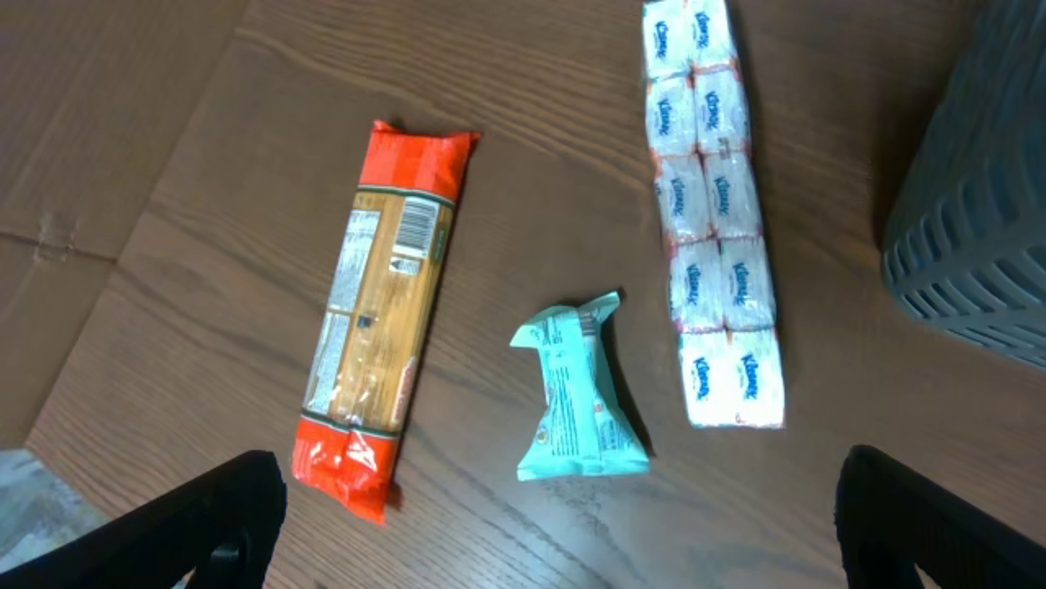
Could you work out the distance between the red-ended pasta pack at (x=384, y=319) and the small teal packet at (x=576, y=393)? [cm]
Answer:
About 15.6 centimeters.
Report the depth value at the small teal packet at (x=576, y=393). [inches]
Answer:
About 13.4 inches.
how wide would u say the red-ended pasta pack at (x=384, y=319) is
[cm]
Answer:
About 8.2 centimeters.
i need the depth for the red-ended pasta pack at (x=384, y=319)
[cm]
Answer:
About 39.7 centimeters.
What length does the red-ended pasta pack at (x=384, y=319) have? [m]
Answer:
About 0.279 meters.
